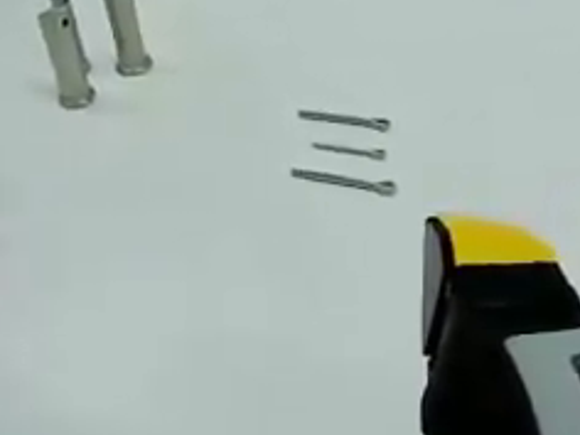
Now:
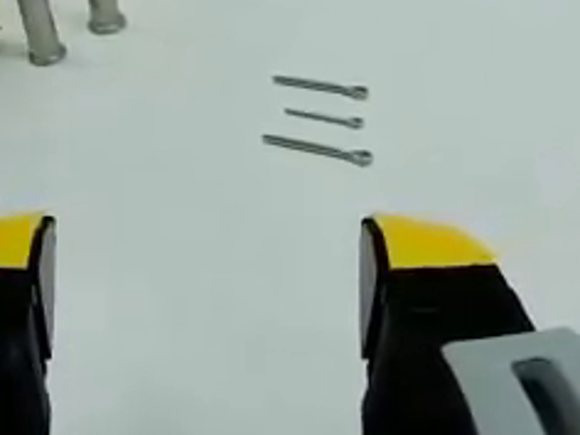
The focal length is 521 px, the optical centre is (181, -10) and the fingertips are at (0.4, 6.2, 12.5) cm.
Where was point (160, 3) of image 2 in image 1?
[185, 41]
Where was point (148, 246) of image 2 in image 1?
[184, 280]
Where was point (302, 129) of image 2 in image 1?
[328, 162]
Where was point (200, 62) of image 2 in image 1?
[227, 100]
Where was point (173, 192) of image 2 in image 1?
[206, 228]
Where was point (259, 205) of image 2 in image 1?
[290, 237]
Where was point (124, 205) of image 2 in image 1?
[159, 241]
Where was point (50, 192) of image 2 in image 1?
[83, 231]
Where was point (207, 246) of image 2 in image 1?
[242, 278]
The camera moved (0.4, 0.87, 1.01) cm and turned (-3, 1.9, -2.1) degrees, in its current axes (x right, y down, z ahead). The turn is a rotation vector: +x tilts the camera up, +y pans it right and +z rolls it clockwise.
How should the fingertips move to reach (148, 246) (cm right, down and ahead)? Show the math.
Match in image 1: (184, 280)
Lens distortion: too large to triangulate
Depth ≈ 19.2 cm
Right of the camera ≈ -1.3 cm
Down from the camera ≈ 10.4 cm
From the fingertips = (right, down, depth) - fingertips = (-1.3, 10.4, 19.2) - (0.4, 6.2, 12.5) = (-1.7, 4.2, 6.7) cm
Would the fingertips close on that exact spot? no
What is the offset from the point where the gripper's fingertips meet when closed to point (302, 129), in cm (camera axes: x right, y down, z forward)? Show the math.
Match in image 1: (328, 162)
Lens distortion: too large to triangulate
Depth ≈ 24.6 cm
Right of the camera ≈ 6.0 cm
Down from the camera ≈ 6.9 cm
From the fingertips = (right, down, depth) - fingertips = (6.0, 6.9, 24.6) - (0.4, 6.2, 12.5) = (5.6, 0.7, 12.1) cm
Would the fingertips close on that exact spot? no
